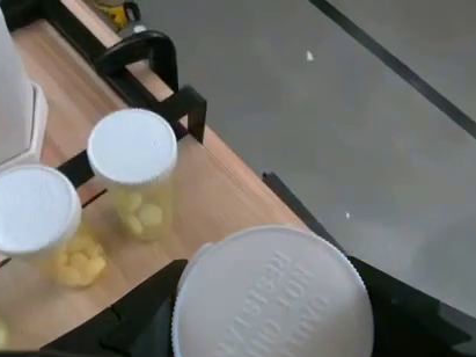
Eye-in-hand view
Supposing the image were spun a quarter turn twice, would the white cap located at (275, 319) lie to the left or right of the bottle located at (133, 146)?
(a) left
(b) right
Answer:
(a) left
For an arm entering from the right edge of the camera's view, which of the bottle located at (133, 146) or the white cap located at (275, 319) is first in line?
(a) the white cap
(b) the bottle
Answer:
(a) the white cap
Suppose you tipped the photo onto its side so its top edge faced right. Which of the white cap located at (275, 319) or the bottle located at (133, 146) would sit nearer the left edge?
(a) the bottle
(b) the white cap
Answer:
(b) the white cap
